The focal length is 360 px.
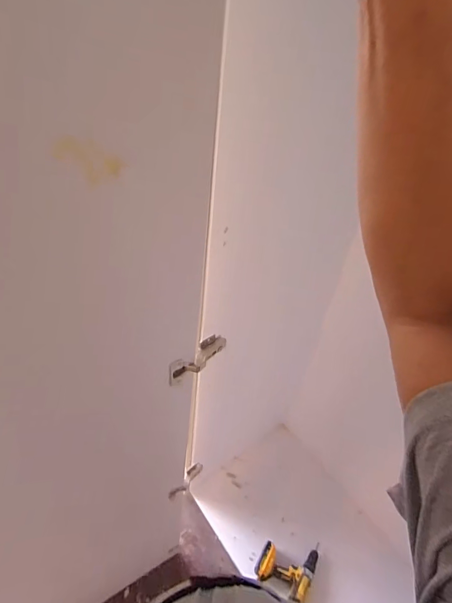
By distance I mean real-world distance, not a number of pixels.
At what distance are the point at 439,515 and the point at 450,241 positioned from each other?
0.158 metres

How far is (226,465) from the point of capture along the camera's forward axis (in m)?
1.744

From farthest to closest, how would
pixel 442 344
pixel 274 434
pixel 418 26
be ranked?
pixel 274 434 → pixel 442 344 → pixel 418 26

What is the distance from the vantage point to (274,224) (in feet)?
5.730

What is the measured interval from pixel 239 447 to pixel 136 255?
1066mm

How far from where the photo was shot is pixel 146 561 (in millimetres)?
1509

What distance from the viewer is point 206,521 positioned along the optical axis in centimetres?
160.8

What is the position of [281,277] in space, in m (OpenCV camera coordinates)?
(0.286, -0.123, 1.837)

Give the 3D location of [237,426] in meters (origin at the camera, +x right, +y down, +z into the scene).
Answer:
(0.061, 0.618, 1.804)

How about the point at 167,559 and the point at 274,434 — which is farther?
the point at 274,434

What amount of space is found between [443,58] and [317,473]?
1.750 m

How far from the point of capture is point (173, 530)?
153.9 cm

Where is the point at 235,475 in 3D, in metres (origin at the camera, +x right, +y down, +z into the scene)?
(0.044, 0.806, 1.690)

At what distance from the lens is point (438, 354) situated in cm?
23.4

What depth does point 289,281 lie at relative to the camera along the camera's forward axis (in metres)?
1.822

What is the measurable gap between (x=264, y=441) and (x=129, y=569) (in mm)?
759

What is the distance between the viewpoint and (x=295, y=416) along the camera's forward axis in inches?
69.66

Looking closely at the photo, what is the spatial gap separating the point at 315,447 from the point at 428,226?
1672 millimetres

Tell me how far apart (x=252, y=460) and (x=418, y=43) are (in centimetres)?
179.6

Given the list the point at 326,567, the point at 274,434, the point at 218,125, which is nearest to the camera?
the point at 218,125

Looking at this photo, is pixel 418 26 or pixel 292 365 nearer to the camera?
pixel 418 26

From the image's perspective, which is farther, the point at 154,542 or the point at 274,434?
the point at 274,434

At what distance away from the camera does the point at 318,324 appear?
177.6 centimetres
